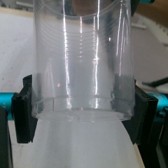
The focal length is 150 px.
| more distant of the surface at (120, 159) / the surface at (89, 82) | the surface at (120, 159) |
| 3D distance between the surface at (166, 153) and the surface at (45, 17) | 9.3 centimeters |
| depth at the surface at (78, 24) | 7.7 centimeters |
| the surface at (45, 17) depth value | 8.1 centimeters |
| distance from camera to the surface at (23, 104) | 7.7 centimeters |
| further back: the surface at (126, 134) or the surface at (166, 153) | the surface at (126, 134) |
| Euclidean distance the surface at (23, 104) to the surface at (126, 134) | 18.6 centimeters |
